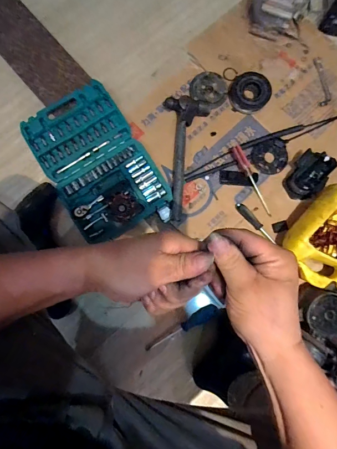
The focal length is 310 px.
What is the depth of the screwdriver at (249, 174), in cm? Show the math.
Edges: (232, 147), (271, 214)
Actual size across the view ≈ 19.9 cm
Size in pixels = sqrt((271 - 232)^2 + (214 - 147)^2) = 78 px
Distance from the camera = focal length * actual size / size in pixels = 310 * 19.9 / 78 = 79.1 cm
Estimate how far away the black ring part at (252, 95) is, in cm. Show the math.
Edges: (227, 92), (272, 92)
Actual size across the view ≈ 11.9 cm
Size in pixels = 272 - 227 = 45 px
Distance from the camera = focal length * actual size / size in pixels = 310 * 11.9 / 45 = 82.0 cm
